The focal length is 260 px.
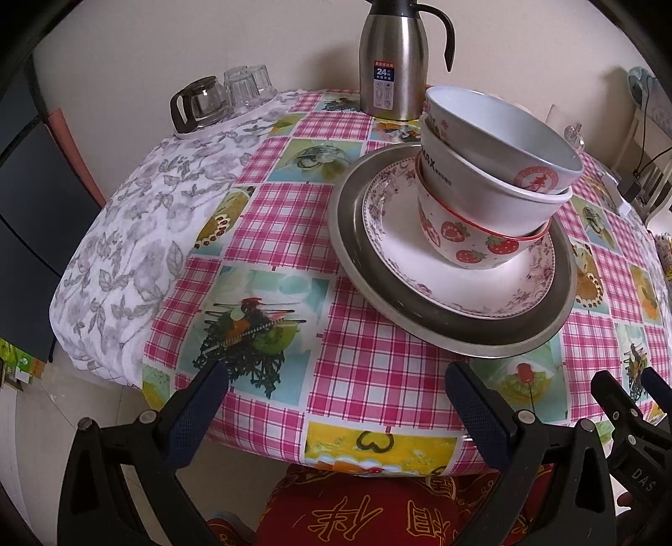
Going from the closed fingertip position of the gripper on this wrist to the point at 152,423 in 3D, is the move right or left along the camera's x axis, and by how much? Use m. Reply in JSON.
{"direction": "left", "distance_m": 0.057}

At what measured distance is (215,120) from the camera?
440mm

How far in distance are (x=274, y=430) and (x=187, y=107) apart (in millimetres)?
620

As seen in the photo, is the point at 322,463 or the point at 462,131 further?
the point at 322,463

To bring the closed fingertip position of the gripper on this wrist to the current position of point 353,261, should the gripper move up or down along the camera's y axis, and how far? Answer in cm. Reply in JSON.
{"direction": "up", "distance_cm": 5.3}

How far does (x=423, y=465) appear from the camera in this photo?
6.15 inches

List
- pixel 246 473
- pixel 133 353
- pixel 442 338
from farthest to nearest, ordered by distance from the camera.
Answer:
pixel 246 473 > pixel 133 353 > pixel 442 338

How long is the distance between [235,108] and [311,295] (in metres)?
0.48

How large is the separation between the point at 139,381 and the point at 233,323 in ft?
0.43

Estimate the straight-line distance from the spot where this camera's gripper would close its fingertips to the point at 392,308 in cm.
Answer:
4.9

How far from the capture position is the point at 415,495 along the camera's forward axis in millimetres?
187

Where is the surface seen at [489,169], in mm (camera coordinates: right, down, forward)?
(80, -61, 106)

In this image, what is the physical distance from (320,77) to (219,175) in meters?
0.42

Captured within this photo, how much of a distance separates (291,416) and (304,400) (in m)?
0.02

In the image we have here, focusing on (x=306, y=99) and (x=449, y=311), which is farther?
(x=306, y=99)

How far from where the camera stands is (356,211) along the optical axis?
19.9cm

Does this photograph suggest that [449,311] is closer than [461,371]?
No

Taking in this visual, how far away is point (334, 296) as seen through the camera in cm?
22.6

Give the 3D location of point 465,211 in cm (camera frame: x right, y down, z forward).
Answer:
(7.8, -4.6, 13.4)

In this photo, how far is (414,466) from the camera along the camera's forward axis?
15.7cm

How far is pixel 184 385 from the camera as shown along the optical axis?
0.19 metres

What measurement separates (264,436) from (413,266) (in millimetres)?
178

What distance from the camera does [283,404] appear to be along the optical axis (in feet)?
0.58

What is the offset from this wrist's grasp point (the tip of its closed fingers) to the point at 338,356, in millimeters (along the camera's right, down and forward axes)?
(3, 18, 64)

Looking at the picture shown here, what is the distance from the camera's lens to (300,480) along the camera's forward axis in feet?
0.75

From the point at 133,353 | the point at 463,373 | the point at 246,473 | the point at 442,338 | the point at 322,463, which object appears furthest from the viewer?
the point at 246,473

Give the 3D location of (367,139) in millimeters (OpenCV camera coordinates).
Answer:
(51, -233, 354)
